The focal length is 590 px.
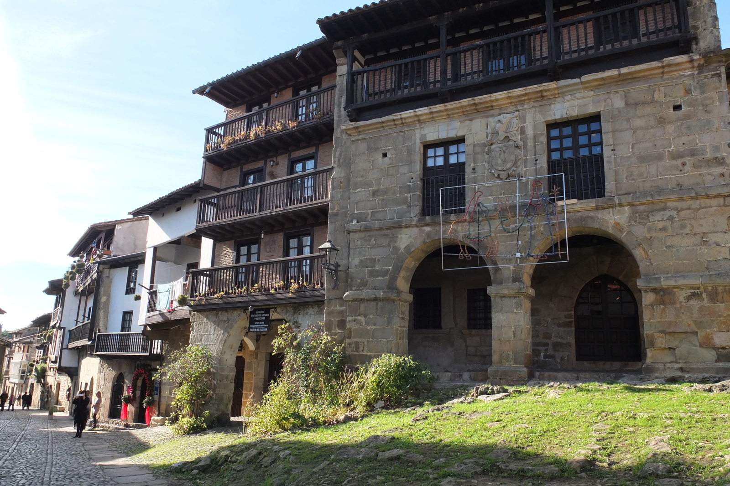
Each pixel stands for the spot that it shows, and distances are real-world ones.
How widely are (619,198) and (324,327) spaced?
7.46 m

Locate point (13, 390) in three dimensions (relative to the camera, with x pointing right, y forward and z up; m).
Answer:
(-33.84, 57.03, -14.18)

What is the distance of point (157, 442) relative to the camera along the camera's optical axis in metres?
15.6

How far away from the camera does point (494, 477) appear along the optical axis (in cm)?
666

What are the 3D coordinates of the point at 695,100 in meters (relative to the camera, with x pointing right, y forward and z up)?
(6.65, 11.90, 2.86)

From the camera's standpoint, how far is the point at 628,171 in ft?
39.9

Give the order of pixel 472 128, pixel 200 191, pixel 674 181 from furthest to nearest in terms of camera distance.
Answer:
pixel 200 191
pixel 472 128
pixel 674 181

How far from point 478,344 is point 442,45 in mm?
7620

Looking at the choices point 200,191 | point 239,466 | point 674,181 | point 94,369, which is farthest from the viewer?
point 94,369

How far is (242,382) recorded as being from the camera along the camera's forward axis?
2153cm

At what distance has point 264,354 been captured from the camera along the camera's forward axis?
20.6m

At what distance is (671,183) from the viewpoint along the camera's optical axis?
1179 cm

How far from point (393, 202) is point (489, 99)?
3.33m

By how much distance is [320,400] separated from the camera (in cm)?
1295

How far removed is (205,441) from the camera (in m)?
13.9

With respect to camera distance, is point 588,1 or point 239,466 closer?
point 239,466

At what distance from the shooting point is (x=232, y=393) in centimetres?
1830

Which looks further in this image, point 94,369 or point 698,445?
point 94,369

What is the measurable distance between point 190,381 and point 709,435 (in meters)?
13.3

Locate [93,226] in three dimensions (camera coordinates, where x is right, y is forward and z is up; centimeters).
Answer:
(-1487, 3244, 91)

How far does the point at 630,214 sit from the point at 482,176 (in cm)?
333

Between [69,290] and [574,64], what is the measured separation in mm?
34428

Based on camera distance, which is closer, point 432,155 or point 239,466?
point 239,466
